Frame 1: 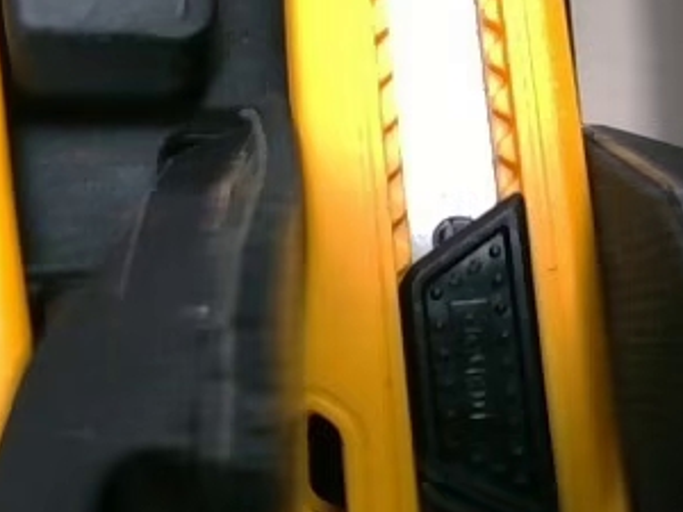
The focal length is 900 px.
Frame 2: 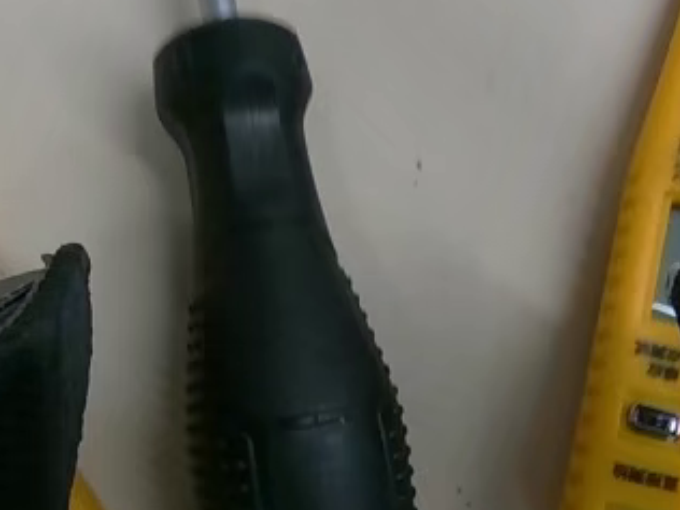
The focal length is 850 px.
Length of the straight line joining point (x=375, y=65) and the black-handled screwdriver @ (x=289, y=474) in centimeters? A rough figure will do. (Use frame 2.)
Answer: 6
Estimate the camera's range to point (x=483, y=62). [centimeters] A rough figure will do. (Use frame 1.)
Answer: 9
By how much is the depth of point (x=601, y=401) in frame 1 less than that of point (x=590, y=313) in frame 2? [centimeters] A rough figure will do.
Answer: 4
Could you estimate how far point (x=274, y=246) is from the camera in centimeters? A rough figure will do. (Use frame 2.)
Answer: 11
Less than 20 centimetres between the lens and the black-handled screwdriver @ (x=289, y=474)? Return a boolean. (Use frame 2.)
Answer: true
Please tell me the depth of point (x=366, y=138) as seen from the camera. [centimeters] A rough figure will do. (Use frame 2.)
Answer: 12
